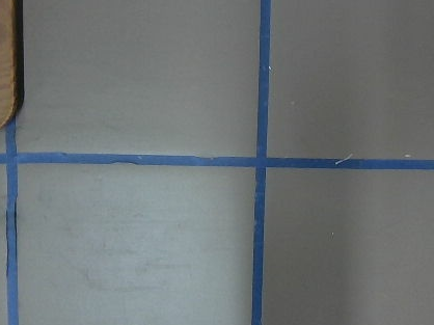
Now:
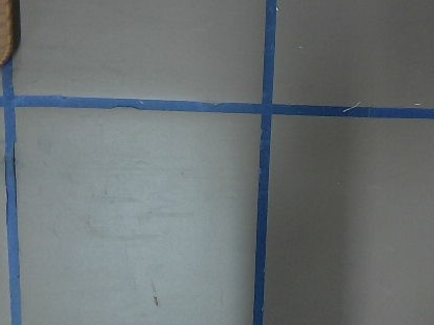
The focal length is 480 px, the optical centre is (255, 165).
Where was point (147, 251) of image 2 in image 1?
[145, 303]
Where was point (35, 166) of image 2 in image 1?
[36, 220]
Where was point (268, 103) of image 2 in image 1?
[262, 156]
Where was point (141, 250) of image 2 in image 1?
[139, 302]
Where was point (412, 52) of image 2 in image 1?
[401, 106]
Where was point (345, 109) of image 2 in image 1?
[337, 161]
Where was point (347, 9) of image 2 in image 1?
[336, 66]
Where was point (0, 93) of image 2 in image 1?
[3, 151]
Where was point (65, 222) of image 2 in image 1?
[65, 275]
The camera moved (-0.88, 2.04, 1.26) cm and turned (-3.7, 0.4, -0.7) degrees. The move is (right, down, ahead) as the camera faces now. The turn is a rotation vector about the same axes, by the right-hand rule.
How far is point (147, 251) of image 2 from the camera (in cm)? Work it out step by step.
Match in image 1: (145, 303)
Lens distortion: small
Corrected for the turn = (145, 303) rotated by (3.7, -0.4, 0.7) degrees = (142, 269)
Parallax in y = 269 - 251 = 18 px
Pixels from centre = 269 - 165 = 104 px
Depth = (focal length * move down - pixels from centre * move ahead) / parallax = (480 * 2.04 - 104 * 1.26) / 18 = (979.2 - 131.04) / 18 = 848.16 / 18 = 47.1 cm
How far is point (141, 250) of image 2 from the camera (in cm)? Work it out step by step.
Match in image 1: (139, 302)
Lens distortion: small
Corrected for the turn = (139, 302) rotated by (3.7, -0.4, 0.7) degrees = (136, 268)
Parallax in y = 268 - 250 = 18 px
Pixels from centre = 268 - 165 = 103 px
Depth = (focal length * move down - pixels from centre * move ahead) / parallax = (480 * 2.04 - 103 * 1.26) / 18 = (979.2 - 129.78) / 18 = 849.42 / 18 = 47.2 cm
